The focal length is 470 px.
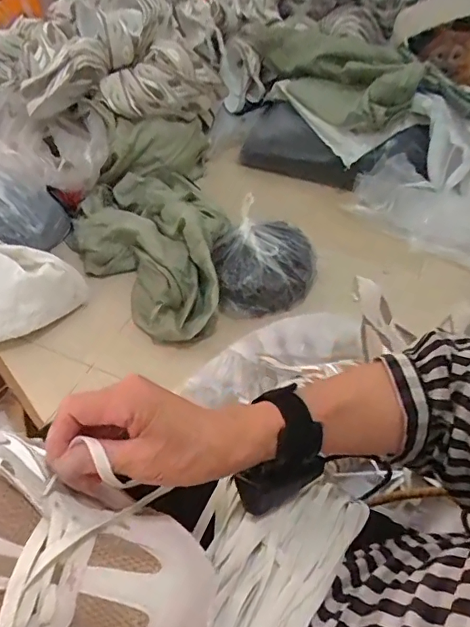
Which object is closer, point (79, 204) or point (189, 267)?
point (189, 267)

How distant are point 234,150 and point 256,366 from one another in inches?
35.15

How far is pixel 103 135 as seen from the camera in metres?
1.292

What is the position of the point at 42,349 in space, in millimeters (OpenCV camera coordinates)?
(-437, 81, 1066)

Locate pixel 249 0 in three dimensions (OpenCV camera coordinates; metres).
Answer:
(0.058, -1.217, 1.834)

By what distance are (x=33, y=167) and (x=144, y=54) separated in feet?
1.673

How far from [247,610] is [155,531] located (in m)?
0.084

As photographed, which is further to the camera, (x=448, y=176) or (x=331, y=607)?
(x=448, y=176)

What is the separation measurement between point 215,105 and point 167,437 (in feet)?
4.779

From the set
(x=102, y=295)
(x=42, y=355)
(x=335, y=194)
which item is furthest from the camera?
(x=335, y=194)

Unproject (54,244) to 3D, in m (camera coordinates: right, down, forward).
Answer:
(-0.483, -0.183, 1.257)

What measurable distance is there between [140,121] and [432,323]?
1.008 m

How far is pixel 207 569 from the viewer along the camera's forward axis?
30.0cm

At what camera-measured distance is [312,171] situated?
4.487 ft

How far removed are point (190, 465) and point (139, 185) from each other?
3.814 feet

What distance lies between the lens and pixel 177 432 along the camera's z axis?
0.960ft

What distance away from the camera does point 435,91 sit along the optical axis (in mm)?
1091

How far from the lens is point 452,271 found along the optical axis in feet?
3.822

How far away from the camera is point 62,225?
1.294 metres

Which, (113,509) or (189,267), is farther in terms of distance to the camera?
(189,267)

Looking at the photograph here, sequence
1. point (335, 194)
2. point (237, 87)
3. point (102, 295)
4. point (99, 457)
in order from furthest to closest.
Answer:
point (237, 87), point (335, 194), point (102, 295), point (99, 457)

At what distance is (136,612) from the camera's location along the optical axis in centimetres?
26.6

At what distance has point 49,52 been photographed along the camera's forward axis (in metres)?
1.453
